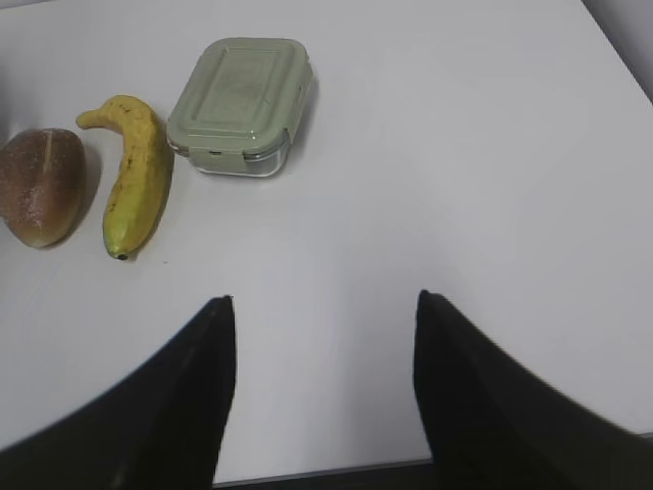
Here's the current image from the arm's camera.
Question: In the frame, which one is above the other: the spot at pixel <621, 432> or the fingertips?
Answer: the fingertips

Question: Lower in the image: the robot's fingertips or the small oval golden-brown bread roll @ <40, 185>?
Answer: the robot's fingertips

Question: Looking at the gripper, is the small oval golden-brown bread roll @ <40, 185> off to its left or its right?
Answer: left

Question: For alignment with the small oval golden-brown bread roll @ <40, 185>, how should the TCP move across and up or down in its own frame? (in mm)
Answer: left by 221 millimetres; down by 64 millimetres

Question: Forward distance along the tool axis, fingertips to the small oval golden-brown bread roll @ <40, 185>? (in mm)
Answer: ~287 millimetres

